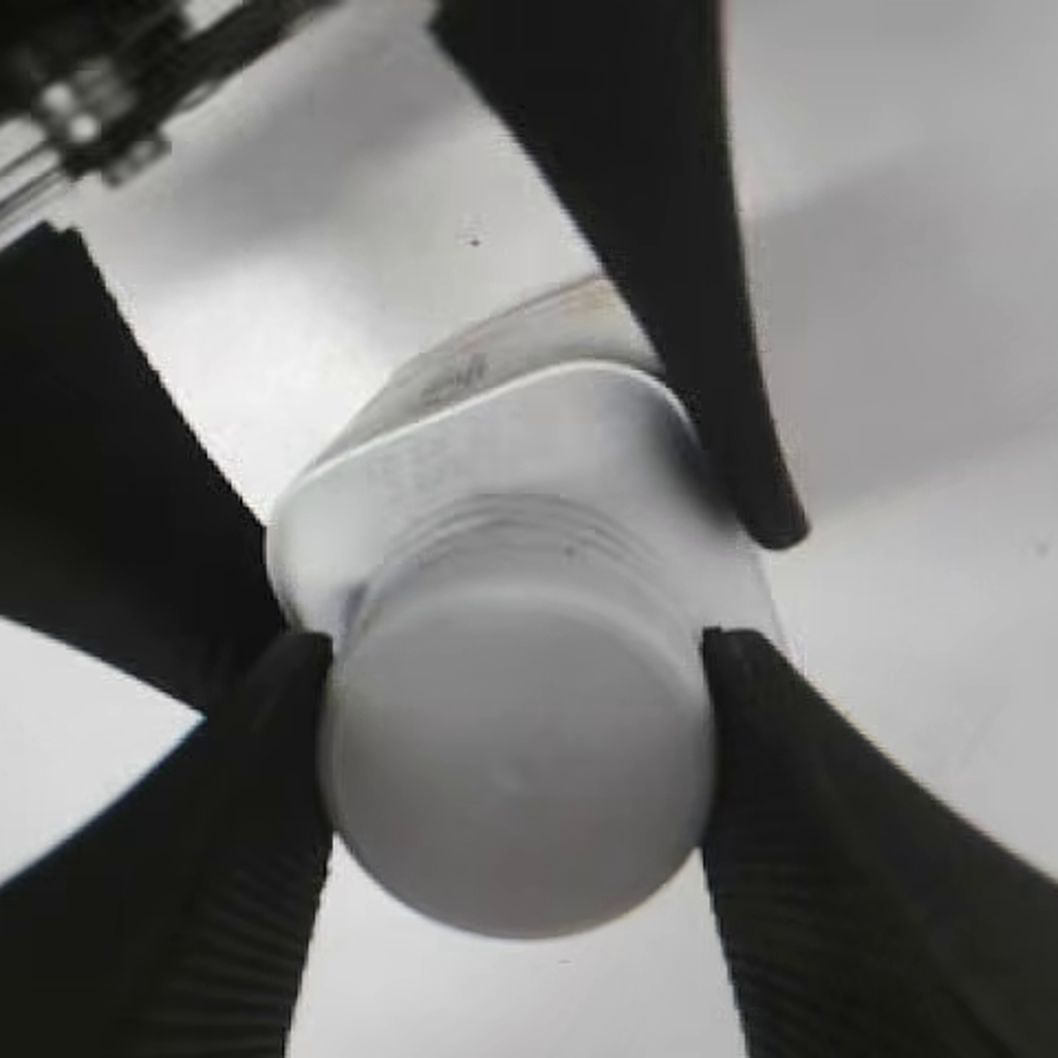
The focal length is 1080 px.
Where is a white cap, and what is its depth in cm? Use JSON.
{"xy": [516, 770], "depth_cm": 10.1}
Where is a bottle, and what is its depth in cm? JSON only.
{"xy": [516, 545], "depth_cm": 10.3}
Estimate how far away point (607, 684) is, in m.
0.10
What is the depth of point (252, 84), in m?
0.21
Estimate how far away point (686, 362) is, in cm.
10.9
